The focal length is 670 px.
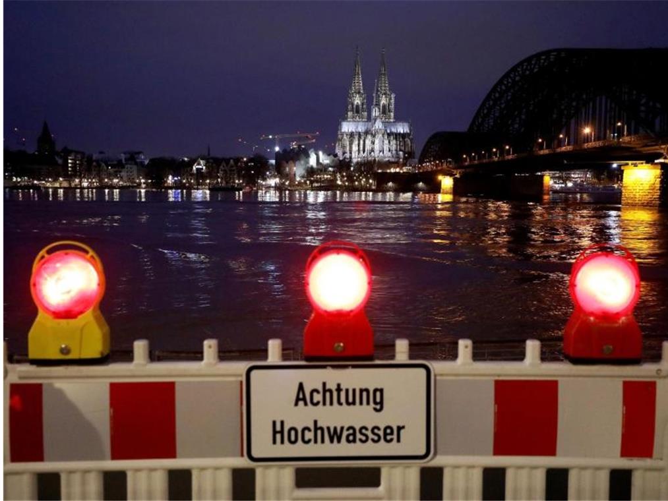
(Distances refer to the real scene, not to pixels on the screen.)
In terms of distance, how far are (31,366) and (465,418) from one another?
1.86 metres

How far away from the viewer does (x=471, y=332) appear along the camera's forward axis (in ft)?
36.6

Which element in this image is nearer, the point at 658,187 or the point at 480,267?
the point at 480,267

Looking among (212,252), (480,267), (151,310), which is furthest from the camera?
(212,252)

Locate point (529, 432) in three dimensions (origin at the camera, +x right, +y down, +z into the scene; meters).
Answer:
(0.86, 0.80, 2.95)

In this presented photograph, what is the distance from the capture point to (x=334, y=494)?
2953mm

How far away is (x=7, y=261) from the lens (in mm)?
22382

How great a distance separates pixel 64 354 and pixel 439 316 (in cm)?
1004

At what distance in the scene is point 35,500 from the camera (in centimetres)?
297

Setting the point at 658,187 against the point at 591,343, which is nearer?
the point at 591,343

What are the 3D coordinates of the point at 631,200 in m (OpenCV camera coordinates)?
(25.63, -4.35, 57.87)

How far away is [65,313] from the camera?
2839mm

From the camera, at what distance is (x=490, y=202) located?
77.8m

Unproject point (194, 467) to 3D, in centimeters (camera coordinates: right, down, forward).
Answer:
(-61, 95, 294)

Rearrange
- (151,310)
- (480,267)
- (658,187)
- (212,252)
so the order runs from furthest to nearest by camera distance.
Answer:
(658,187) > (212,252) > (480,267) > (151,310)

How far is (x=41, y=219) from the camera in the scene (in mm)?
47632

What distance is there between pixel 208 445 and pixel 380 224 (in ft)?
125

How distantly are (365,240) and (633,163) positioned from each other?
42.0m

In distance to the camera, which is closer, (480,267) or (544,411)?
(544,411)

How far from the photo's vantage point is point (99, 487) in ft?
9.67

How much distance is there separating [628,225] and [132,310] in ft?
109

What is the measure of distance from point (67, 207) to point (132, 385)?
7095cm

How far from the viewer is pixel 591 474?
9.84ft
